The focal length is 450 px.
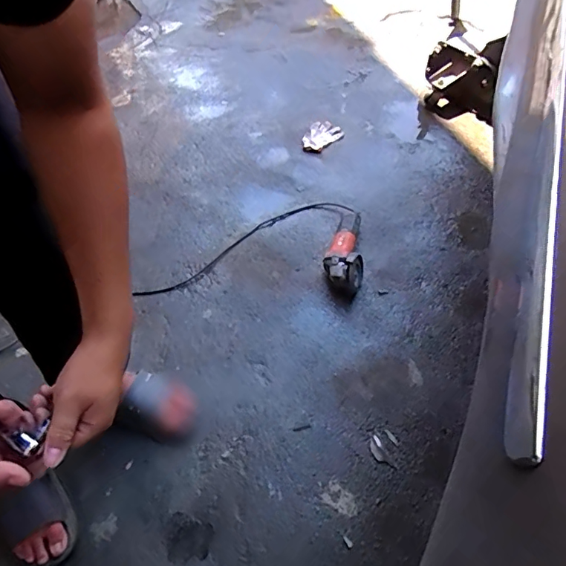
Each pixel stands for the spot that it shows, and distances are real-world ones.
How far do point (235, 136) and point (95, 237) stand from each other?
48.86 inches

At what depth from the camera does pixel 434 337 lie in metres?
1.085

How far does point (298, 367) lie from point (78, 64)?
2.585 ft

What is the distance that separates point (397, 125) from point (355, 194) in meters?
0.399

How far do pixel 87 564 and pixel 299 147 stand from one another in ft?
4.230

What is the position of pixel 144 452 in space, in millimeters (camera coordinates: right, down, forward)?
(-288, 353, 930)

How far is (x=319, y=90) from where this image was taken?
178.2cm

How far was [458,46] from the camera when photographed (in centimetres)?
161.8

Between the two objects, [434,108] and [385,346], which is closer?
[385,346]

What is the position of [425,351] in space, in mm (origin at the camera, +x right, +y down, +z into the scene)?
(338, 163, 1061)

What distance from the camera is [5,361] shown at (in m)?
1.072

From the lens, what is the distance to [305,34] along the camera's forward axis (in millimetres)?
2101

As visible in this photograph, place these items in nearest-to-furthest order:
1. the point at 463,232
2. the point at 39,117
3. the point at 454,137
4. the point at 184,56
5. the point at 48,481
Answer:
the point at 39,117, the point at 48,481, the point at 463,232, the point at 454,137, the point at 184,56

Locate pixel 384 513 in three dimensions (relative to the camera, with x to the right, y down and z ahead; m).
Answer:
(0.194, 0.441, 0.854)

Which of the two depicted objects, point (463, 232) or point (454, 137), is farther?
point (454, 137)

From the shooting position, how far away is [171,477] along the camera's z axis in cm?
90.1

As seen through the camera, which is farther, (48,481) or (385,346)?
(385,346)

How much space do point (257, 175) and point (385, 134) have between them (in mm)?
493

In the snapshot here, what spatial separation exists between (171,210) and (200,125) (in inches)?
16.53

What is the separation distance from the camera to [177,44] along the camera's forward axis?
6.722ft

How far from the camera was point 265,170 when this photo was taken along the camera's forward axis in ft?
4.807

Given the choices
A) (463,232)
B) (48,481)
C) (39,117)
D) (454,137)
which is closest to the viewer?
(39,117)

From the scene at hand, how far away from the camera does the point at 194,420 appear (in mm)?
961
